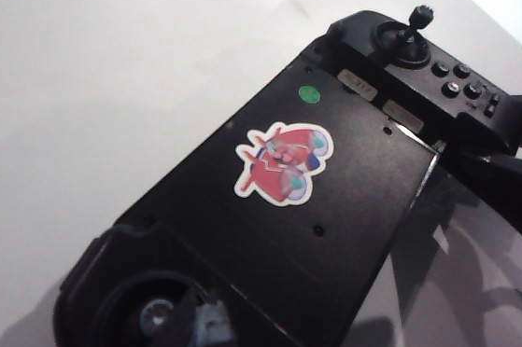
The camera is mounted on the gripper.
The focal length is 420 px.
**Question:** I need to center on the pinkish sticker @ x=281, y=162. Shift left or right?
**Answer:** Right

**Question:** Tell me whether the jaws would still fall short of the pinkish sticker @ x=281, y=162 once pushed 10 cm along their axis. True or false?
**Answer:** False

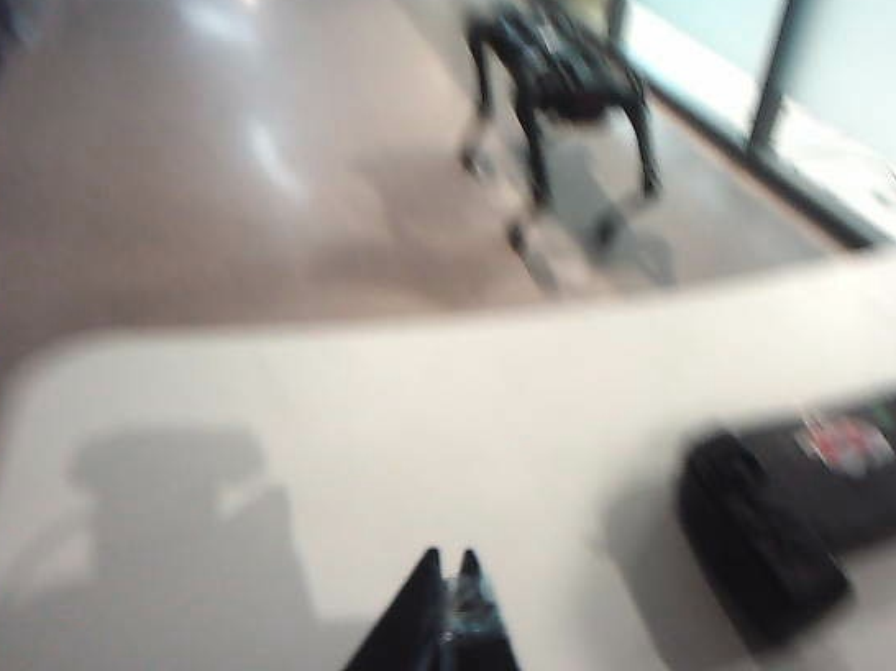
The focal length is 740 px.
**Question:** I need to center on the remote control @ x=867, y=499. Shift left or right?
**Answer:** Right

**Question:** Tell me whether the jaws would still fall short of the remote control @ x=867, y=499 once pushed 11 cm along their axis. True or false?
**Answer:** True

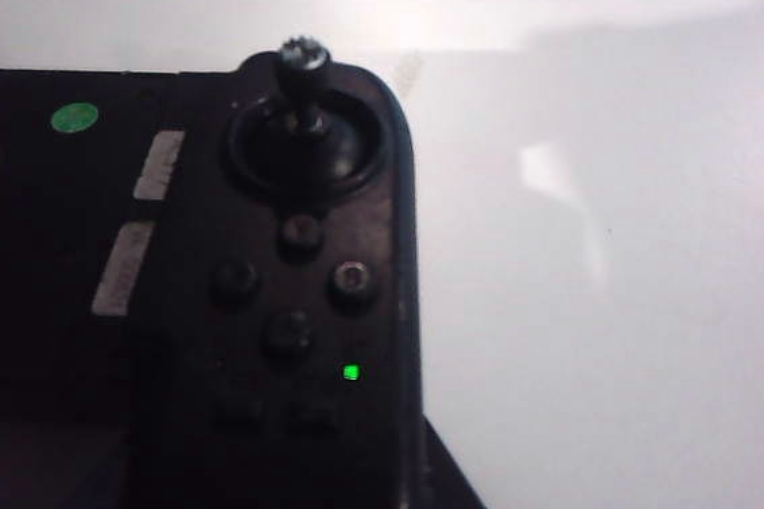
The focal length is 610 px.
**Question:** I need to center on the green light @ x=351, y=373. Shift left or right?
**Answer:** Right

